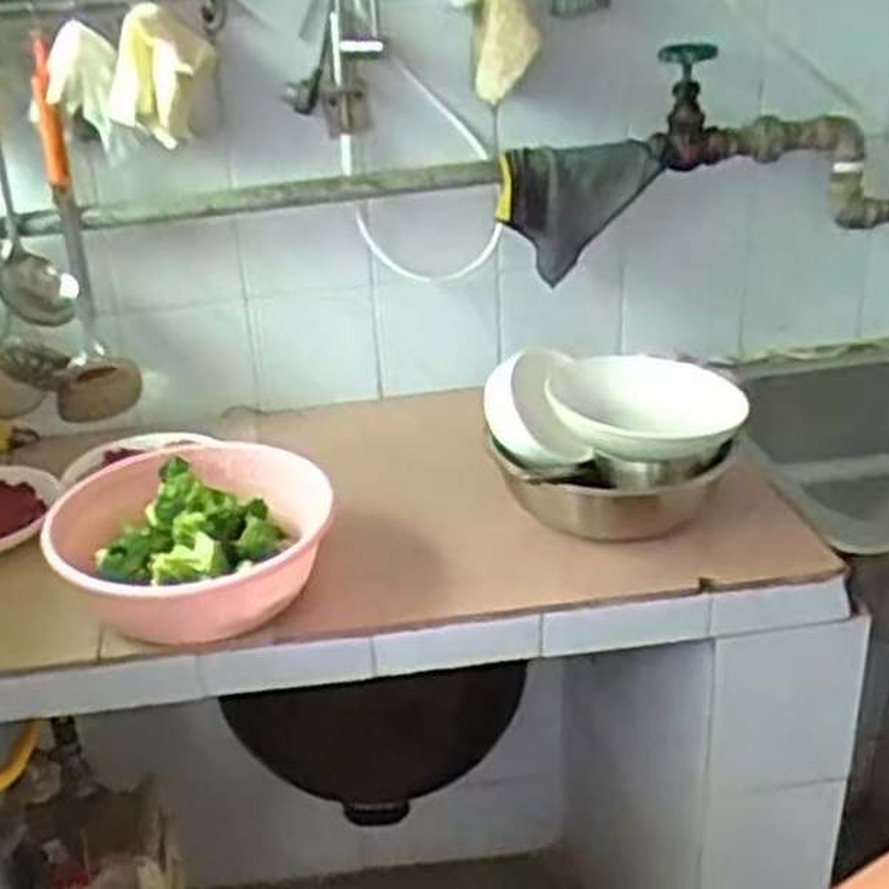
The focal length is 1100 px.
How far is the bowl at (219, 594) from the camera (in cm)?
98.6
